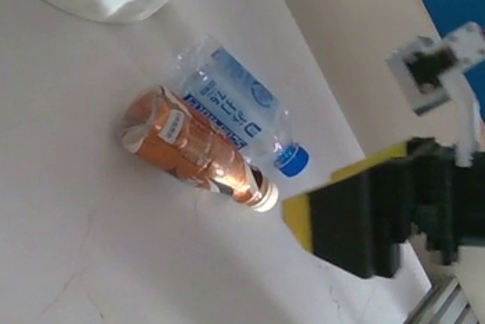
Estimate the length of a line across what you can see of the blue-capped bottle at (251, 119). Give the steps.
Actual size ~ 16.0 cm
Edges: (184, 55), (303, 168)
Apparent size = sqrt((303 - 184)**2 + (168 - 55)**2) = 164 px
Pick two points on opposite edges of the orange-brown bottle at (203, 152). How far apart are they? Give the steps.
Actual size ~ 4.8 cm
Edges: (185, 181), (217, 132)
Apparent size = sqrt((217 - 185)**2 + (181 - 132)**2) = 59 px
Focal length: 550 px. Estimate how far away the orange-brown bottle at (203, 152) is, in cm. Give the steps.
Distance = focal length * actual size / apparent size = 550 * 4.8 / 59 = 44.7 cm
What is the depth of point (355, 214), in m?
0.289
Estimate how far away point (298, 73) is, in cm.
67.0
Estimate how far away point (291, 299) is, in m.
0.525
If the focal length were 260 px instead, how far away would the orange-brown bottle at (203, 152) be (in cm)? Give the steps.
Distance = focal length * actual size / apparent size = 260 * 4.8 / 59 = 21.2 cm
